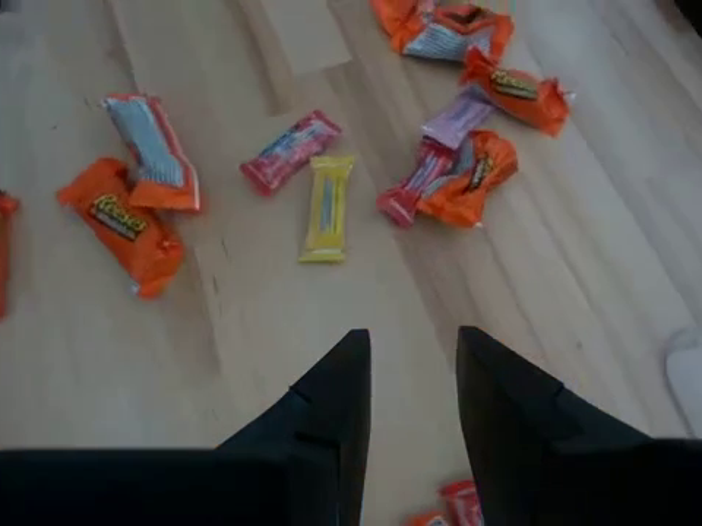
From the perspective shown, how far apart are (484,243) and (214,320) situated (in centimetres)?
15.5

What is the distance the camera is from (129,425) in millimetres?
225

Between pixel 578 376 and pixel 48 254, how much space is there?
0.287 meters

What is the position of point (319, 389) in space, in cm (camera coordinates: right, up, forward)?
(-0.5, -2.0, 7.4)

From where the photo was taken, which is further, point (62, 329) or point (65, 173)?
point (65, 173)

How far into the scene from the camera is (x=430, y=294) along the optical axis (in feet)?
0.847

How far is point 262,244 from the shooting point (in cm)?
26.1

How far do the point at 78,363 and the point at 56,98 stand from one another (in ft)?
0.524

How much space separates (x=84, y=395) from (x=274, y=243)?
11.9cm

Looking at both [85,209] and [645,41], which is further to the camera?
[645,41]

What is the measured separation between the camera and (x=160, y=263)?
0.799ft

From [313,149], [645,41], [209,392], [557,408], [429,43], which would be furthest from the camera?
[645,41]

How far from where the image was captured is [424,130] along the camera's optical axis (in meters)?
0.276

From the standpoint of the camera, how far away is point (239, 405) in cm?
23.2

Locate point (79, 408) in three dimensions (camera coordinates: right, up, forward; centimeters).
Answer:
(-12.9, -6.9, 22.6)

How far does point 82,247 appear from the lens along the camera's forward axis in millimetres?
252

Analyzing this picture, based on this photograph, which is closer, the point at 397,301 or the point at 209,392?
the point at 209,392

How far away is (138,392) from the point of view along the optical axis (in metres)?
0.230

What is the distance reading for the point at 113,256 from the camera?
0.244m

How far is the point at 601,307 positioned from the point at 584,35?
0.199 metres

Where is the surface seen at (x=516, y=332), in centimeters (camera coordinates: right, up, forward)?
(9.0, -3.7, 25.5)

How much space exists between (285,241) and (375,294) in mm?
57

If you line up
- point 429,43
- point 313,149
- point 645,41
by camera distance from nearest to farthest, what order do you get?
point 313,149
point 429,43
point 645,41
